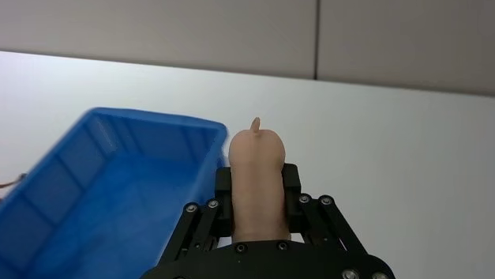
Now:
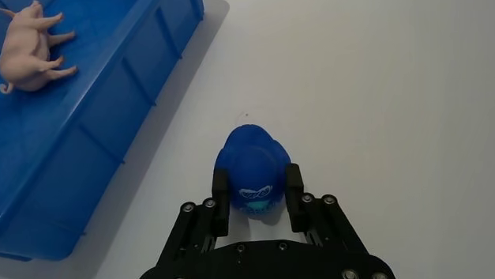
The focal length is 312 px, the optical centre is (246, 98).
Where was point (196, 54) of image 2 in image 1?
hidden
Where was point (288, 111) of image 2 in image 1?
hidden
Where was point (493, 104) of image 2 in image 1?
[464, 260]
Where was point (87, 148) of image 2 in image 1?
out of view
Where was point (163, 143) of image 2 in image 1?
out of view
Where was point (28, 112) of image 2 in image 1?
[89, 274]
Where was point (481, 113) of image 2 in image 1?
[455, 269]
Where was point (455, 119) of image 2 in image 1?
[435, 275]
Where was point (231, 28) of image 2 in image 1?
hidden
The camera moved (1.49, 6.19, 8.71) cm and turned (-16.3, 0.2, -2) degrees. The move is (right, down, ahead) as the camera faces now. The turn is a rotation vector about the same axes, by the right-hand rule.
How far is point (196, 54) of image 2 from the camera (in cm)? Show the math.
In image 1: hidden, so can't triangulate
Depth ~ 26.0 cm
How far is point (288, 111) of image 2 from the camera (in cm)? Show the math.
In image 1: hidden, so can't triangulate
Depth ~ 22.2 cm
